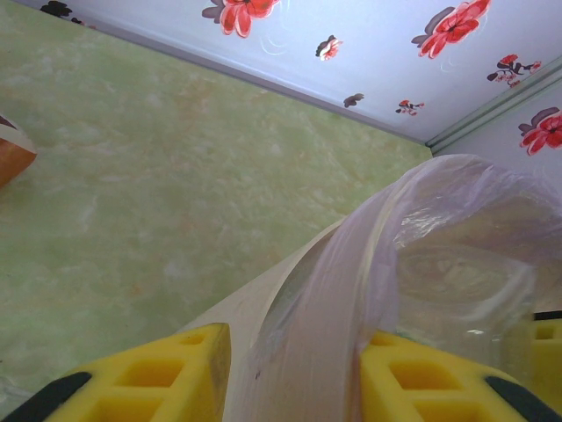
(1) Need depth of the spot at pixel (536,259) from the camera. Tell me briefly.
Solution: Looks like 212 mm.
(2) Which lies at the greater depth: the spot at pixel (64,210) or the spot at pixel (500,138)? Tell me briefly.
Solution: It would be the spot at pixel (500,138).
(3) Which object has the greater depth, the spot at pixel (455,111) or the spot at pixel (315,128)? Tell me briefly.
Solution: The spot at pixel (455,111) is the more distant one.
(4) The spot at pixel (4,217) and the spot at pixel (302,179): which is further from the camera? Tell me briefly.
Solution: The spot at pixel (302,179) is further away.
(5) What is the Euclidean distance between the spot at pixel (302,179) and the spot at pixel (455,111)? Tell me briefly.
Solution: Just about 454 mm.
